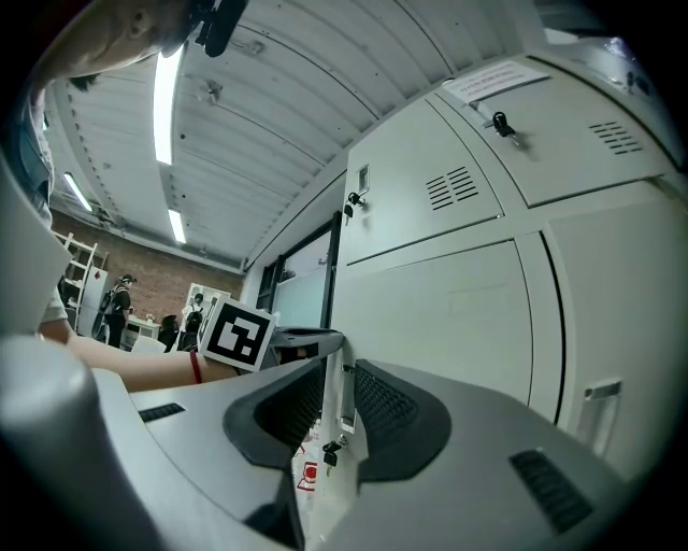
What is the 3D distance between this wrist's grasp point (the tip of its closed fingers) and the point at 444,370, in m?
0.13

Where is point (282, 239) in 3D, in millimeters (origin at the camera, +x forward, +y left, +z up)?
(2379, 895, 616)

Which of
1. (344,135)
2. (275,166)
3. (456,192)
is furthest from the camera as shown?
(275,166)

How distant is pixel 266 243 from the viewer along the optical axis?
2.65 m

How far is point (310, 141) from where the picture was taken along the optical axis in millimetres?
1232

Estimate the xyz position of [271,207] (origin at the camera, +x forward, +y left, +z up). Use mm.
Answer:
(2076, 970, 1017)

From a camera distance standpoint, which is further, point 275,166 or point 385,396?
point 275,166

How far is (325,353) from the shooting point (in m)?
0.23

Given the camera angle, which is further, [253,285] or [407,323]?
[253,285]

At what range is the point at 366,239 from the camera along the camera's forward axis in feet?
0.98

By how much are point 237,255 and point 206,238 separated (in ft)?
2.83

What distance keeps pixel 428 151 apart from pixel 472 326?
0.982 feet

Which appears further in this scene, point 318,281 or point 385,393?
point 318,281

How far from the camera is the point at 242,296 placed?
3.57 meters

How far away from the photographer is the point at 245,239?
113.88 inches

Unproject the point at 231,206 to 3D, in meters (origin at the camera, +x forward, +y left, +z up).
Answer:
(2.018, 1.603, 1.083)

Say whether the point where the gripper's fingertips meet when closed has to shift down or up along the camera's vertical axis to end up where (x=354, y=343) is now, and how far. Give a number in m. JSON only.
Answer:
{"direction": "down", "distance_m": 0.049}

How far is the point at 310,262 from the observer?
2058mm

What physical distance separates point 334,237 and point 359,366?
5.374ft

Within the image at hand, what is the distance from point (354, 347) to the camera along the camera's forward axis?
247 mm

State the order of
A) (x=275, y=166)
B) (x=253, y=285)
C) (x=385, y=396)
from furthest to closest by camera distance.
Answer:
(x=253, y=285)
(x=275, y=166)
(x=385, y=396)

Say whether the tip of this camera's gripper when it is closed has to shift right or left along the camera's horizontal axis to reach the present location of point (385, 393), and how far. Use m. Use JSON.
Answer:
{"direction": "right", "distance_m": 0.030}

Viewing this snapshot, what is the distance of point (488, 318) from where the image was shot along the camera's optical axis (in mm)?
126

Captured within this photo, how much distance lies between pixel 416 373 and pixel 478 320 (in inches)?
4.37

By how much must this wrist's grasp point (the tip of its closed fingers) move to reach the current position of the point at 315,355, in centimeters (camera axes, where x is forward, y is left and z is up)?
(10.6, 2.8, -5.3)

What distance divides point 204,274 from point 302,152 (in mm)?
3784

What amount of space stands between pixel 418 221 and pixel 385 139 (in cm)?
30.6
